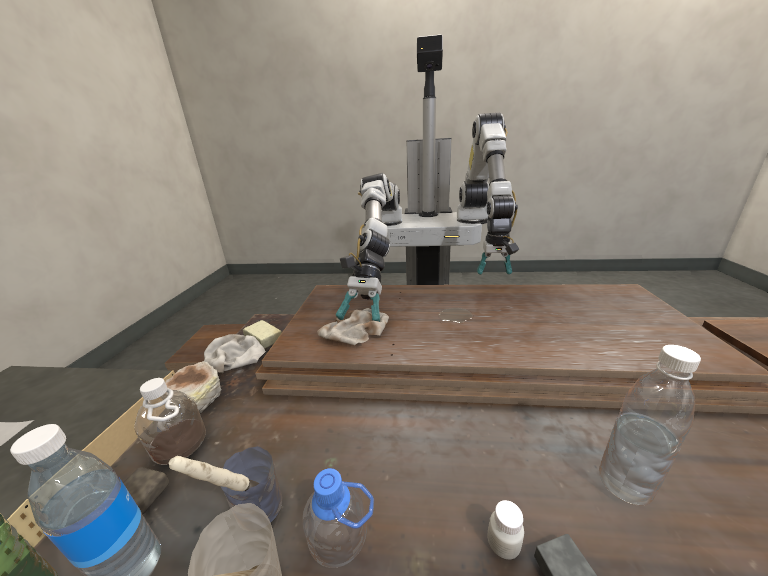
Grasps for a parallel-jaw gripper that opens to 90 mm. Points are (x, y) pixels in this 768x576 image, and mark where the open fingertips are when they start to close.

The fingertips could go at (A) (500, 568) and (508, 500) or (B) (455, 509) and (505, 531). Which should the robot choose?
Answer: A

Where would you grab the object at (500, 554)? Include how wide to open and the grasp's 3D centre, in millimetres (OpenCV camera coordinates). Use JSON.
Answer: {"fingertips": [[480, 518], [533, 546]], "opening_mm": 57, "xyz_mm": [137, 276, 352]}

